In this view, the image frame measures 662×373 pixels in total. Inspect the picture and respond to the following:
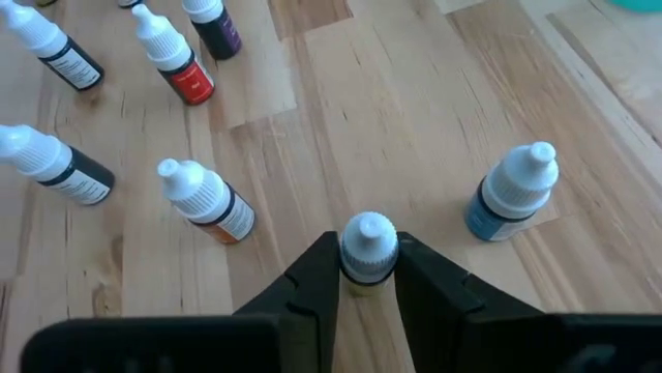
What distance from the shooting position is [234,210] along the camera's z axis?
120 mm

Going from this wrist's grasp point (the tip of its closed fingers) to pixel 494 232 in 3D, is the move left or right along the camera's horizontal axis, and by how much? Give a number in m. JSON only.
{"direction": "right", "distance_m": 0.045}

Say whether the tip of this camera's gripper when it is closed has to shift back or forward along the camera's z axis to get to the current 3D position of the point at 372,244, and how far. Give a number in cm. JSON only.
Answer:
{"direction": "back", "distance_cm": 2.2}

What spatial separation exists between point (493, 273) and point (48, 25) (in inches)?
8.92

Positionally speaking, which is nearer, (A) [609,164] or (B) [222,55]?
(A) [609,164]

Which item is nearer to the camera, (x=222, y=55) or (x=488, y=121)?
(x=488, y=121)

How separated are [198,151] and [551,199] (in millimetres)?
152

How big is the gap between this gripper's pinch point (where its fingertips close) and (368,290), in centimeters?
2.1

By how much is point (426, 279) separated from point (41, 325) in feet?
0.494

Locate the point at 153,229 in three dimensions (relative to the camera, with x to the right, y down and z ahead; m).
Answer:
(-0.077, 0.018, 0.143)

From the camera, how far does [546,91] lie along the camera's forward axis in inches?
5.84

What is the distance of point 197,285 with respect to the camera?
129 millimetres

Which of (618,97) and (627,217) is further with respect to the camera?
(618,97)

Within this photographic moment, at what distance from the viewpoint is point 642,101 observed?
0.459 feet

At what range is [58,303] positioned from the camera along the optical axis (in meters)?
0.134

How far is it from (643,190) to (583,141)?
0.027m

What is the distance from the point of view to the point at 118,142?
0.167 meters

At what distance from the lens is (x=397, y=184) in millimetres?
138

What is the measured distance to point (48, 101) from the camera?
0.613 ft

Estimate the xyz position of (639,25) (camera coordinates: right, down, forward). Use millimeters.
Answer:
(145, -76, 157)

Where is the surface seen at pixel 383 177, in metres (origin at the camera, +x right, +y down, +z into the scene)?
(0.021, -0.004, 0.140)

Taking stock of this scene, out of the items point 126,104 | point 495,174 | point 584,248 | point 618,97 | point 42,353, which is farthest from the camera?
point 126,104

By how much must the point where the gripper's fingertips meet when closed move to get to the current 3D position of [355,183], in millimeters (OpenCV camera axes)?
(-1, -20, 31)

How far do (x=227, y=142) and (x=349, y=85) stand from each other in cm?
6.5

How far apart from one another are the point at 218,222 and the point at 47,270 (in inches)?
3.48

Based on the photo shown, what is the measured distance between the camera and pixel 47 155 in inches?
4.90

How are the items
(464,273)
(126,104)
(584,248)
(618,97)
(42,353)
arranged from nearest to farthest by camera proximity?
(42,353) < (464,273) < (584,248) < (618,97) < (126,104)
